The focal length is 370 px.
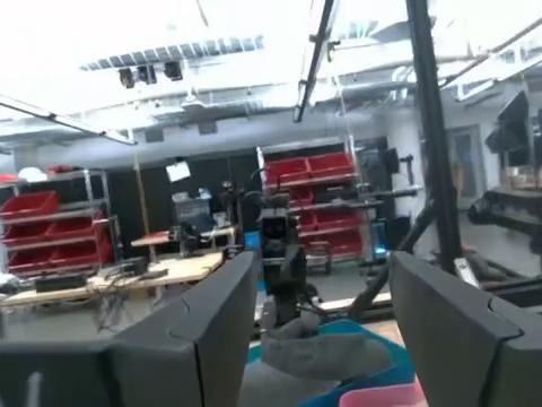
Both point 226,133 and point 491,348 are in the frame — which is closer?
point 491,348

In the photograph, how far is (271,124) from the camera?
5031 mm

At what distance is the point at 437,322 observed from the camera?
0.076 metres

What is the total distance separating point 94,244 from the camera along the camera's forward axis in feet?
14.302

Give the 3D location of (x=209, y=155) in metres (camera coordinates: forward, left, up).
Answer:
(4.900, 0.804, 0.632)

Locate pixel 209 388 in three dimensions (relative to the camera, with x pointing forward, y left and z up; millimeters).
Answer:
(66, 11, -33)

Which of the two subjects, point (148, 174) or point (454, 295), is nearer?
point (454, 295)

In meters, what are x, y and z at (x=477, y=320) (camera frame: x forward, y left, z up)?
(0.063, -0.037, -0.021)

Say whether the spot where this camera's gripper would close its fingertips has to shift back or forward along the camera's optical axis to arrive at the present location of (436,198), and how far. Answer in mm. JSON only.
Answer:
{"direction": "forward", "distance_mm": 645}

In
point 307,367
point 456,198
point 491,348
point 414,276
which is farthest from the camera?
point 456,198

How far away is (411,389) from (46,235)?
470.6 centimetres

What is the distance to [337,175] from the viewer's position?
4.894 m

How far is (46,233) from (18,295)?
7.798 feet

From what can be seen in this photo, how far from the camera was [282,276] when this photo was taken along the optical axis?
56.7cm

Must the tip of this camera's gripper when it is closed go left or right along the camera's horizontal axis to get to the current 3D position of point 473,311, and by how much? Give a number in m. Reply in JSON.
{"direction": "right", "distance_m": 0.022}

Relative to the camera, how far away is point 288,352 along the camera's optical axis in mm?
461

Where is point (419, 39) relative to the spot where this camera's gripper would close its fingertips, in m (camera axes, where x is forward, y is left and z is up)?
(0.652, -0.300, 0.370)

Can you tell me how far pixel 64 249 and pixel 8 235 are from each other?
58.7cm

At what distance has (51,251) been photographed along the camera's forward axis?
428.9 centimetres

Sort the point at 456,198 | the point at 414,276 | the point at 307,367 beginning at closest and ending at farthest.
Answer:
the point at 414,276 < the point at 307,367 < the point at 456,198

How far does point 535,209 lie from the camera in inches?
31.89

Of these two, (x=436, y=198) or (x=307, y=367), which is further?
(x=436, y=198)

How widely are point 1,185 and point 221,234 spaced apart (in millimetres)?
2579

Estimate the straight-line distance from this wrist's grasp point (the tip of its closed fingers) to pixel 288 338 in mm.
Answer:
449

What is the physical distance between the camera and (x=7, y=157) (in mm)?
4425

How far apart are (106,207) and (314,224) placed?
2.600 meters

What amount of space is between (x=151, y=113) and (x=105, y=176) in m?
0.984
